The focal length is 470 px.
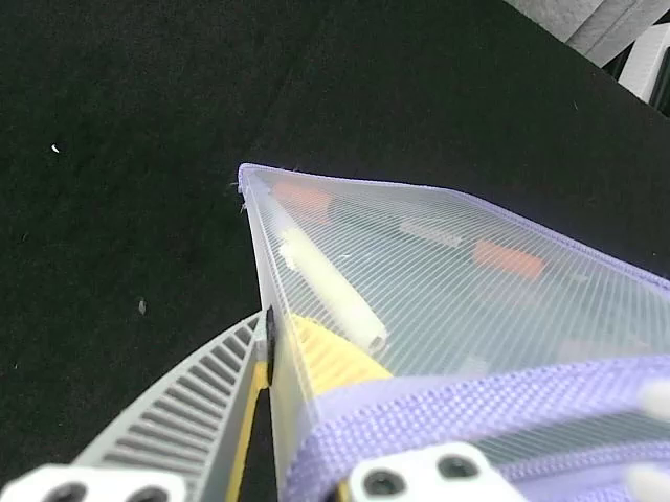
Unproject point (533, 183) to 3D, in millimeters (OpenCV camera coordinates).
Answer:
(145, -49, 347)

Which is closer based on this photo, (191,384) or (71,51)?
(191,384)

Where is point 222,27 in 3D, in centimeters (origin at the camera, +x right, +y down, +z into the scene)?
(-7.0, -13.8, 29.4)

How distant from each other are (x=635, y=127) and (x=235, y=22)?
0.307 m

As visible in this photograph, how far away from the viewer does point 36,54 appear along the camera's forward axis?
0.891ft

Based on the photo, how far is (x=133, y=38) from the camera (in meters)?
0.283

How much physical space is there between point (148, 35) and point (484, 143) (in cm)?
23.0

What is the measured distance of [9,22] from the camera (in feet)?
0.881

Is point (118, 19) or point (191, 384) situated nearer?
point (191, 384)

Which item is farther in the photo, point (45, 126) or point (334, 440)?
point (45, 126)

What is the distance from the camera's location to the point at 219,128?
0.293 meters

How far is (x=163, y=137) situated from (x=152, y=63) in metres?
0.045

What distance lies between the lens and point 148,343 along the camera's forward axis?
0.280 m

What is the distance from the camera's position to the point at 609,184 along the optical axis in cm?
36.6

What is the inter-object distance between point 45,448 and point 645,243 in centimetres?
43.9

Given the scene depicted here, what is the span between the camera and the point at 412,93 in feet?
1.055

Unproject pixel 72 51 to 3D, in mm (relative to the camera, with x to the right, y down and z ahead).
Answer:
(-153, -116, 276)

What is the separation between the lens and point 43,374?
26.5 centimetres

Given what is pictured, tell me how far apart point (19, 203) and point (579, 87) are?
1.247 ft

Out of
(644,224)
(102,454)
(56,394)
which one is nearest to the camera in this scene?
(102,454)

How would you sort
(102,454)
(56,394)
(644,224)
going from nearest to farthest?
1. (102,454)
2. (56,394)
3. (644,224)

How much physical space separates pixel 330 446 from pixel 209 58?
0.892ft

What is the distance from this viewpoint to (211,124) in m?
0.292
